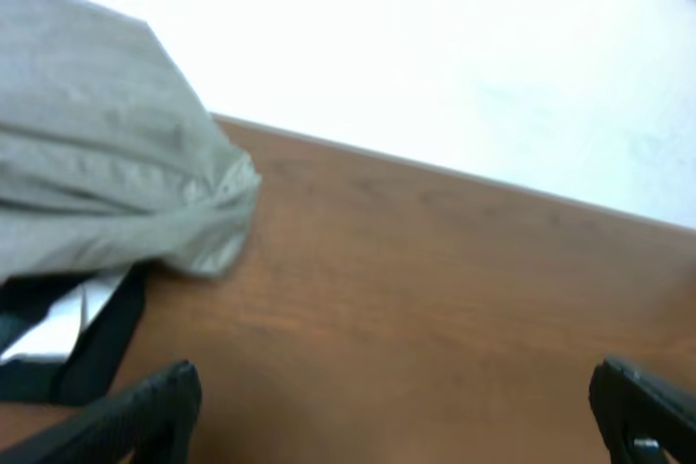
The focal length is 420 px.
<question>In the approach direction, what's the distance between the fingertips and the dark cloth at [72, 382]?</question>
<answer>approx. 10.3 centimetres</answer>
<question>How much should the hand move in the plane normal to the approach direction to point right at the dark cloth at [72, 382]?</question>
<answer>18.5 centimetres to the left; 10.8 centimetres down</answer>
